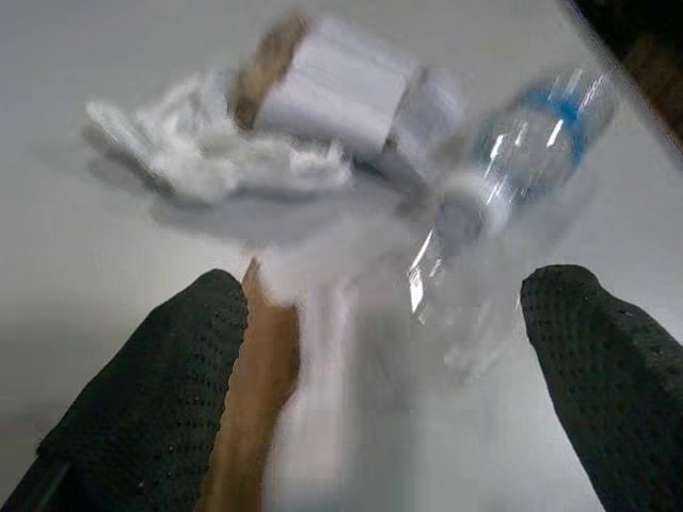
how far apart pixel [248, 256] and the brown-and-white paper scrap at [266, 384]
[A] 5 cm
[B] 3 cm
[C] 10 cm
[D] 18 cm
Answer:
A
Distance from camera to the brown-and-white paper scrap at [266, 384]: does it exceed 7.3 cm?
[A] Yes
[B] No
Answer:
A
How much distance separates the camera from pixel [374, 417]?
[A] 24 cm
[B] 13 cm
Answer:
B
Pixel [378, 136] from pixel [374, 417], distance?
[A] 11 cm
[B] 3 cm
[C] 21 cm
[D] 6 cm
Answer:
A
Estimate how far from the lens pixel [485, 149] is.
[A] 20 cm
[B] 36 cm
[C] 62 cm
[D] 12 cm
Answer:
A
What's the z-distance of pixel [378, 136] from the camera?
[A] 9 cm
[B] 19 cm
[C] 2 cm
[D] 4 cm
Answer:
B
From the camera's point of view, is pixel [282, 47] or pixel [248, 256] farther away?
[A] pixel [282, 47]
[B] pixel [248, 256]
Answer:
A
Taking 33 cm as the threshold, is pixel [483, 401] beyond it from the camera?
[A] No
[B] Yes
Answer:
A
